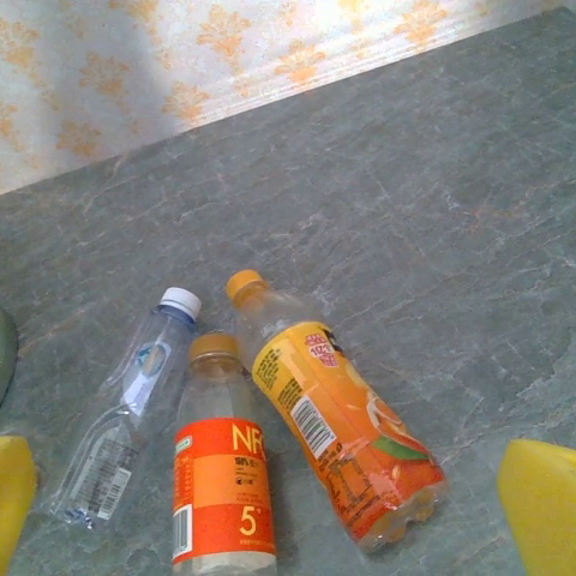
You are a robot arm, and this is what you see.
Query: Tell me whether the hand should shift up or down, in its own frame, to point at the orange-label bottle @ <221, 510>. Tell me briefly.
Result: You'd move down.
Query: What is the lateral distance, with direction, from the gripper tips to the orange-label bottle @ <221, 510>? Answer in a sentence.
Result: Compared with the fingertips, the orange-label bottle @ <221, 510> sits off to the side by 0.024 m to the left.
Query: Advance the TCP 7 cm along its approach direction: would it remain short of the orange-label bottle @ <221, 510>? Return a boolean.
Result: true
